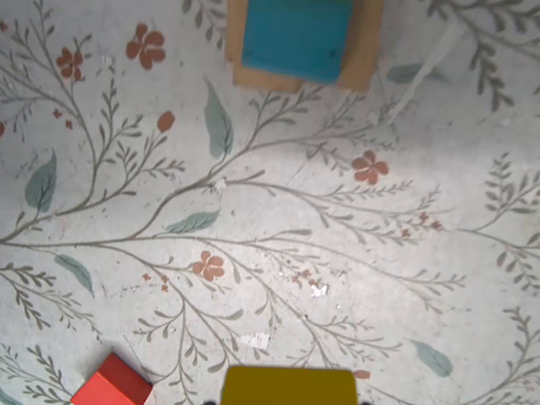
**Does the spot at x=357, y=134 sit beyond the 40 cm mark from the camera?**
No

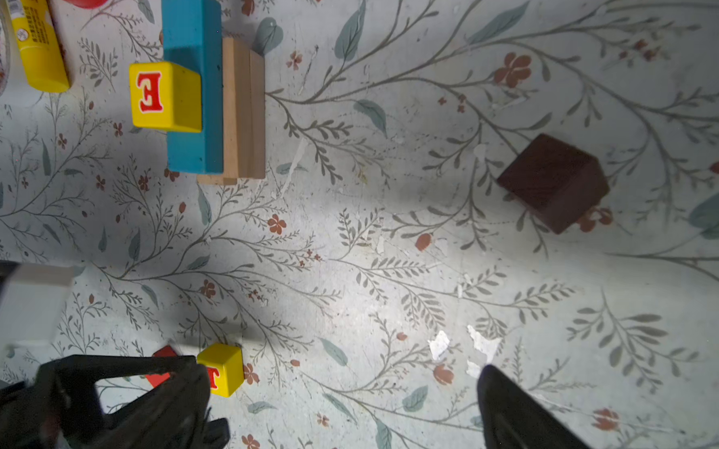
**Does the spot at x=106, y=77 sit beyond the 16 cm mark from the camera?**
Yes

